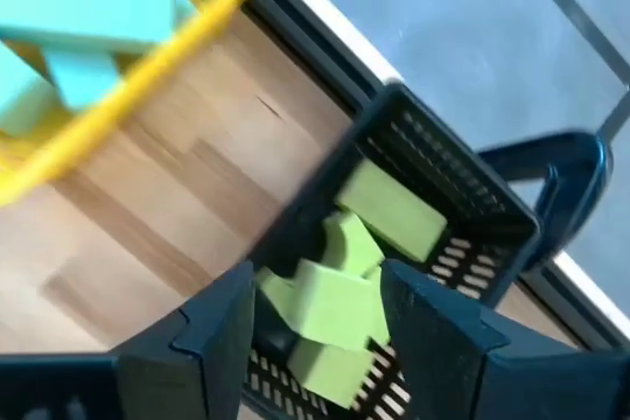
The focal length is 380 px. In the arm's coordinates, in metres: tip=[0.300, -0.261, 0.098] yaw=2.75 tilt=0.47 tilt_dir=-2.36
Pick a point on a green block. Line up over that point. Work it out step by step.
Green block: at (331, 306)
Spot straight below the gripper: (268, 258)
Offset right in the picture ≈ 0.018 m
Offset up in the picture ≈ -0.017 m
Picture right, in the arm's axes = (cos(yaw), sin(yaw)) = (cos(2.75), sin(2.75)) = (-0.924, 0.382)
Picture up, in the arm's axes = (-sin(yaw), cos(yaw)) = (-0.382, -0.924)
Move = offset right · picture right + offset up · picture up = 0.018 · (-0.924, 0.382) + (-0.017) · (-0.382, -0.924) = (-0.010, 0.023) m
Goal = tip + move = (0.300, -0.261) + (-0.010, 0.023) = (0.290, -0.238) m
Length of the move = √((-0.010)² + 0.023²) = 0.025 m
Lined up to begin with (within 0.02 m)? 0.025 ≥ 0.02, so no
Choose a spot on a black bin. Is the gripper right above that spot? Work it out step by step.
Black bin: at (454, 191)
Spot straight below the gripper: (268, 258)
Offset right in the picture ≈ 0.100 m
Offset up in the picture ≈ 0.037 m
Picture right, in the arm's axes = (cos(yaw), sin(yaw)) = (cos(2.75), sin(2.75)) = (-0.924, 0.382)
Picture up, in the arm's axes = (-sin(yaw), cos(yaw)) = (-0.382, -0.924)
Move = offset right · picture right + offset up · picture up = 0.100 · (-0.924, 0.382) + 0.037 · (-0.382, -0.924) = (-0.107, 0.004) m
Goal = tip + move = (0.300, -0.261) + (-0.107, 0.004) = (0.193, -0.257) m
Length of the move = √((-0.107)² + 0.004²) = 0.107 m
Lined up (within 0.02 m)? 0.107 ≥ 0.02, so no
